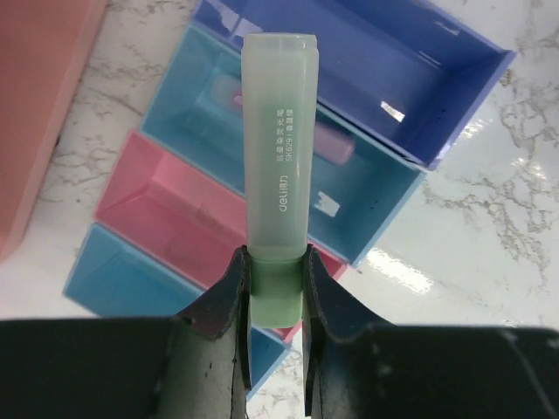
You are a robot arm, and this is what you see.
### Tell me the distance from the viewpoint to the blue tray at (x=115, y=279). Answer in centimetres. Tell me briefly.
About 30.7 cm.

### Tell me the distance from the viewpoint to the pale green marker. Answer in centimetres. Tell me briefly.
About 10.0 cm.

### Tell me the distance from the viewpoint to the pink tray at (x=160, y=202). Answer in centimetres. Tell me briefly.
About 30.5 cm.

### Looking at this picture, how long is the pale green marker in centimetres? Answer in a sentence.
It measures roughly 9.6 cm.

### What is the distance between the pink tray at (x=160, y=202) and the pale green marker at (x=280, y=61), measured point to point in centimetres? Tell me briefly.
Around 23.6 cm, point to point.

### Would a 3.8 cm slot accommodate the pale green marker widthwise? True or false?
true

